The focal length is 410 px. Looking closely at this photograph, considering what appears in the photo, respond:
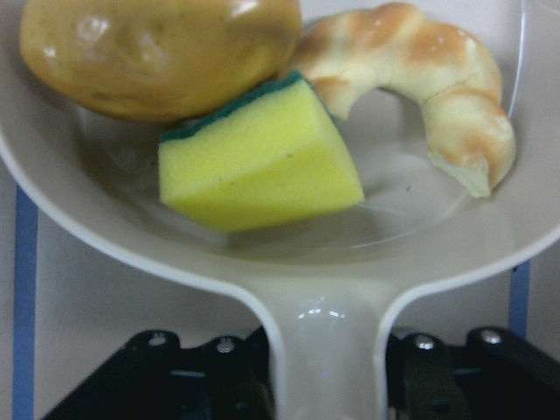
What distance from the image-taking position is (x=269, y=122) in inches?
5.26

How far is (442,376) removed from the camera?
0.10m

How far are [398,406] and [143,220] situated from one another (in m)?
0.11

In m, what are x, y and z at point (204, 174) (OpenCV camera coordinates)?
(-0.028, -0.012, 0.141)

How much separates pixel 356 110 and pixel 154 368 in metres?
0.13

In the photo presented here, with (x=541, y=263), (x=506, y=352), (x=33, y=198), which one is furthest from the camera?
(x=541, y=263)

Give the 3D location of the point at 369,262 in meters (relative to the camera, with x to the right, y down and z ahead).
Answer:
(0.032, 0.021, 0.158)

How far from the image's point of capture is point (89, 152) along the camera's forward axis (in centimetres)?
16.4

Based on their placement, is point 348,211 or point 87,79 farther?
point 348,211

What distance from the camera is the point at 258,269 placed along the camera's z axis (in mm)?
143

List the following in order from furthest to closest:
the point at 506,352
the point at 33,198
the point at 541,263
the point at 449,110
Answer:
the point at 541,263 → the point at 449,110 → the point at 33,198 → the point at 506,352

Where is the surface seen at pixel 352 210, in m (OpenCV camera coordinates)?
(0.029, 0.001, 0.180)

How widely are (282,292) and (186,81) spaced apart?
0.241ft

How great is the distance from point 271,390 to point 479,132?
0.12 m

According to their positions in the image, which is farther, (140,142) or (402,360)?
(140,142)

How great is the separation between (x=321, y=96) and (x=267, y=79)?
0.086 feet

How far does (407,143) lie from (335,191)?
5.6 cm

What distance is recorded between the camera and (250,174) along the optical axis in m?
0.14

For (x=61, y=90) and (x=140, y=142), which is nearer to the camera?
(x=61, y=90)

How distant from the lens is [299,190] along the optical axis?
0.14 metres

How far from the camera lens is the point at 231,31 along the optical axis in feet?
0.42

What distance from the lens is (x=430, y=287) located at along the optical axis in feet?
0.42

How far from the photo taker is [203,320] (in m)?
0.19
